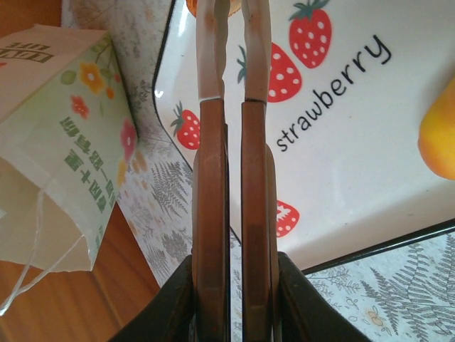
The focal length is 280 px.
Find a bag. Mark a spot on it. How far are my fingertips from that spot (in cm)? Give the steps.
Where the fingertips would meet: pixel (234, 266), depth ≈ 9.6 cm
Bag: pixel (68, 138), depth ≈ 27.9 cm
Forward = object depth − fingertip depth = 27.9 − 9.6 = 18.3 cm
Right of the fingertips ≈ -16.4 cm
Down from the fingertips ≈ -6.8 cm
Straight-line distance = √(forward² + right² + down²) = √(18.3² + (-16.4)² + (-6.8)²) = 25.5 cm
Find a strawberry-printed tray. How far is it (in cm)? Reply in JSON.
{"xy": [359, 70], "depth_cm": 16.5}
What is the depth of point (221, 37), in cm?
8.8
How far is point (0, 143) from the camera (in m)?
0.210
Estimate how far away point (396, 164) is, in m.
0.169
